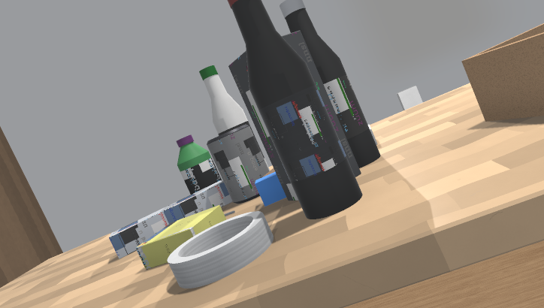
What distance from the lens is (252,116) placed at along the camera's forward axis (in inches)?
18.62

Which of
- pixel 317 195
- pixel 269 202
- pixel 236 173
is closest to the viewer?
pixel 317 195

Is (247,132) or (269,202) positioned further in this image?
(247,132)

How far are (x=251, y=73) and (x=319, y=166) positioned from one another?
10.6 cm

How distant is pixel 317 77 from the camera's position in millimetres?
446

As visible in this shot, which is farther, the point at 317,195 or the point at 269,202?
the point at 269,202

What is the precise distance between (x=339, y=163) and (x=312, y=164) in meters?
0.026

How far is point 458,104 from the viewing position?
630 mm

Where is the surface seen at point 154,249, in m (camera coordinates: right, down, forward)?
(-0.135, 0.110, 0.449)

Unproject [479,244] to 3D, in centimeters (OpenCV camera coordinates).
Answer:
(12.7, 5.5, 23.8)

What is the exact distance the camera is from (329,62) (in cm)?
47.9

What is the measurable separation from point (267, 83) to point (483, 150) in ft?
0.664

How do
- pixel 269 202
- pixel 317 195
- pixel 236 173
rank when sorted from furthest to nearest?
pixel 236 173
pixel 269 202
pixel 317 195

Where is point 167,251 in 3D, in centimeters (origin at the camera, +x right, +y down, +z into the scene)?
(-11.9, 11.0, 44.3)

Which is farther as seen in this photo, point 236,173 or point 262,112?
point 236,173

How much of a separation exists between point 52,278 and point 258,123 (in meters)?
0.502

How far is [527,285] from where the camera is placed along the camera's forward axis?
4.667 ft

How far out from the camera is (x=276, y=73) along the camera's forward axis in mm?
343

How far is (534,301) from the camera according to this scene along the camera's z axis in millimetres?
1333

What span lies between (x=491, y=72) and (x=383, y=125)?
1.181 feet

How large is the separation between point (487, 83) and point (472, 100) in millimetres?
211

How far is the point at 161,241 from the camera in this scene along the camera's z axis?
0.443 meters

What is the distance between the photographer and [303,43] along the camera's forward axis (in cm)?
44.2
